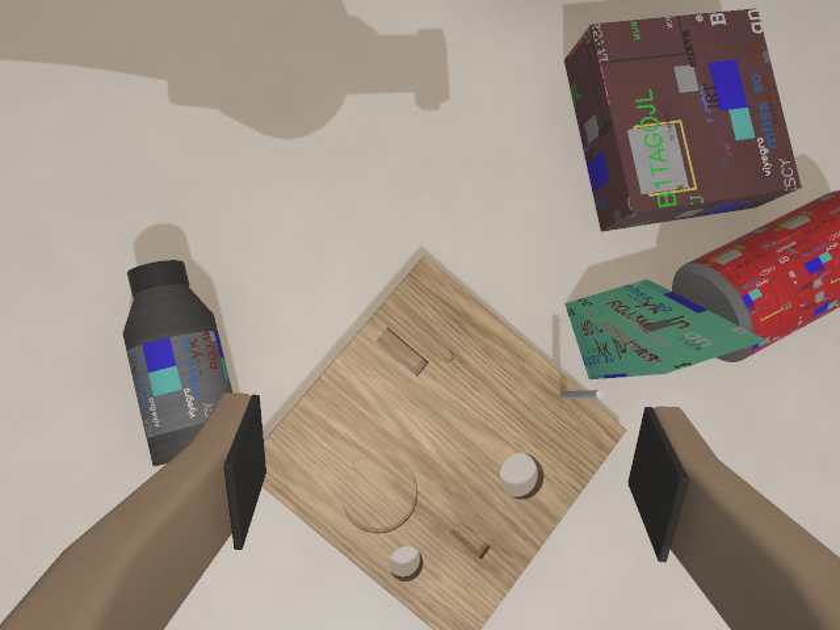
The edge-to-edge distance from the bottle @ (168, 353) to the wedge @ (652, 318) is 209 mm.
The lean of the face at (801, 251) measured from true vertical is 68°.
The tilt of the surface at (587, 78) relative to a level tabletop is 90°.
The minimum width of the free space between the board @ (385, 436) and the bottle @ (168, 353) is 10 mm.
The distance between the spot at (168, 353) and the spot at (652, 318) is 267 mm.
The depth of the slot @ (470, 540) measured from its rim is 6 mm.
